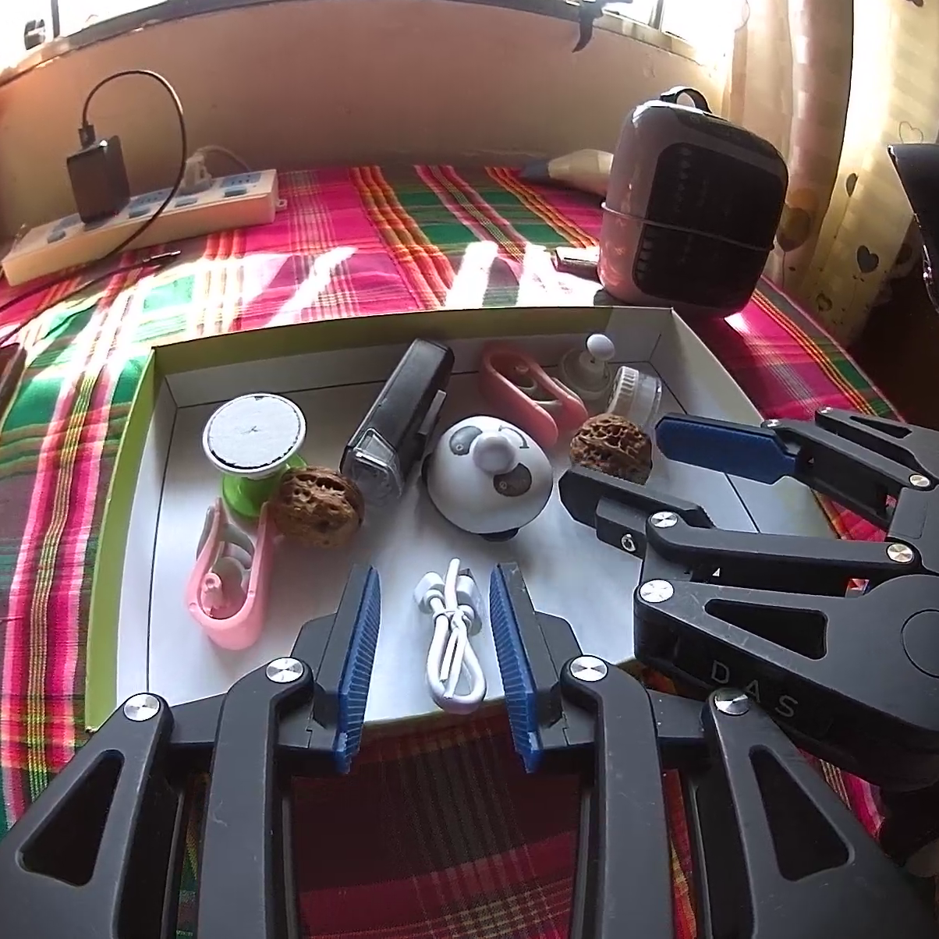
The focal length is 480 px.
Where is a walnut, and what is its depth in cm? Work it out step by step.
Position in the image: (314, 508)
Edges: (277, 489), (361, 523)
Size in pixels = √((361 - 277)² + (523 - 489)²) = 91 px
Actual size ≈ 2.8 cm
Depth = focal length · actual size / size in pixels = 480 · 2.8 / 91 = 14.8 cm
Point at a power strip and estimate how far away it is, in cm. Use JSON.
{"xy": [236, 201], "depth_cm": 29.9}
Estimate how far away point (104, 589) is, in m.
0.10
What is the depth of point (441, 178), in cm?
41.1
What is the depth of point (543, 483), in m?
0.16
